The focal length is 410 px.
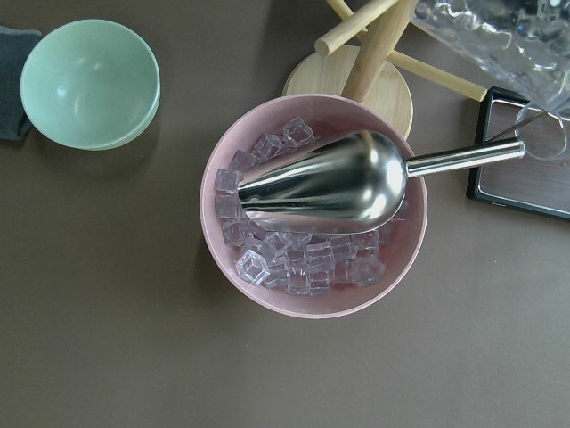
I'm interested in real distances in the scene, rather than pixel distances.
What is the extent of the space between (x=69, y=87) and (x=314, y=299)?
33.8cm

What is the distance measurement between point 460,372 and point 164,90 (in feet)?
1.467

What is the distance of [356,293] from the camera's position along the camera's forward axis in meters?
0.378

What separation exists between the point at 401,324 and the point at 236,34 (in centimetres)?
37.6

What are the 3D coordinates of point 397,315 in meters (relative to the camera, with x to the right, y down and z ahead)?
(0.120, 0.110, 0.443)

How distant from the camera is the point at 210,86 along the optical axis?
0.468 m

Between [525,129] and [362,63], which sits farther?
[525,129]

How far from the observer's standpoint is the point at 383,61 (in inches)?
13.49

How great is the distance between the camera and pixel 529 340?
1.465ft

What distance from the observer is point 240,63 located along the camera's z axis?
0.474m

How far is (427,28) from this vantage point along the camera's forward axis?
234 millimetres

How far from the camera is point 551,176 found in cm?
47.1

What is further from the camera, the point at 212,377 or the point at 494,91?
the point at 494,91

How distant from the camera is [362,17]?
0.230 meters

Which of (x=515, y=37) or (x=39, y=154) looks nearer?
(x=515, y=37)

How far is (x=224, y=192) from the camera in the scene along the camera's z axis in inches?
14.75

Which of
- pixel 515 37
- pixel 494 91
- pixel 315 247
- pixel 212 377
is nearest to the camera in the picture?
pixel 515 37

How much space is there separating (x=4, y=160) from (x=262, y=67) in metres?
0.300

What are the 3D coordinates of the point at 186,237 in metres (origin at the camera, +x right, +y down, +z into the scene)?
(-0.107, 0.027, 0.443)

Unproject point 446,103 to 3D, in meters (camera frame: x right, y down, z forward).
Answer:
(0.188, -0.127, 0.481)

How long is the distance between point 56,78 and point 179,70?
126 millimetres

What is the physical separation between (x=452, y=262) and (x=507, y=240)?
2.70 inches

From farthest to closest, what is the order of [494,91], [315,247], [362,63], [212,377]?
[494,91], [212,377], [315,247], [362,63]
